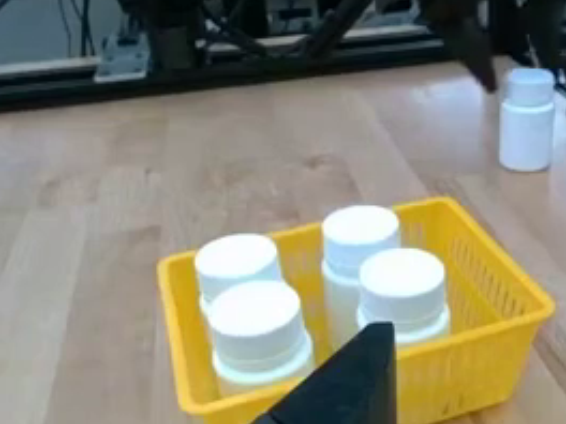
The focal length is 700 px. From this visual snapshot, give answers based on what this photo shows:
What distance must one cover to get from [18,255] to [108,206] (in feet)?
0.235

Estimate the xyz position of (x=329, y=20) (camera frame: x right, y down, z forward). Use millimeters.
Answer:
(50, -200, 731)

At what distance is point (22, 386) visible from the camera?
359mm

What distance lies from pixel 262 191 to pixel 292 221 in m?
0.053

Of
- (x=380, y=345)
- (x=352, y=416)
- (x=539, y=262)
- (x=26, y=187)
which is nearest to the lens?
(x=352, y=416)

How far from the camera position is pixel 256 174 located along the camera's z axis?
54.3 cm

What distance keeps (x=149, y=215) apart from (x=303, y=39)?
0.334 meters

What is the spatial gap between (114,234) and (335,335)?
21.5 centimetres

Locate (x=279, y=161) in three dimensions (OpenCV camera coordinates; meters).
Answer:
(-0.001, -0.039, 0.559)

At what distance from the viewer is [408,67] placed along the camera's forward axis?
2.434ft

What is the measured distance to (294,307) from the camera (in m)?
0.270

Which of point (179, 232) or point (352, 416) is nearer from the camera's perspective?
point (352, 416)

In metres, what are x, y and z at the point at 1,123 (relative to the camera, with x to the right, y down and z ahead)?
(-0.254, -0.082, 0.698)

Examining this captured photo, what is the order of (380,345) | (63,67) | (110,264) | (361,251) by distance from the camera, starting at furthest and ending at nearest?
1. (63,67)
2. (110,264)
3. (361,251)
4. (380,345)

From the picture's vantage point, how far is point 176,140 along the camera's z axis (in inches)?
24.44

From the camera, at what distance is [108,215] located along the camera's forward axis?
508 millimetres

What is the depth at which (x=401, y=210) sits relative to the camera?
1.103 feet

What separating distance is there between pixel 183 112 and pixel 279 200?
0.219m

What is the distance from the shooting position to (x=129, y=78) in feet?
2.375

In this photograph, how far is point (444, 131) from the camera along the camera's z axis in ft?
1.897

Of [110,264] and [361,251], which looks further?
[110,264]

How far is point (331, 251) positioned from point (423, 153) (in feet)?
0.867
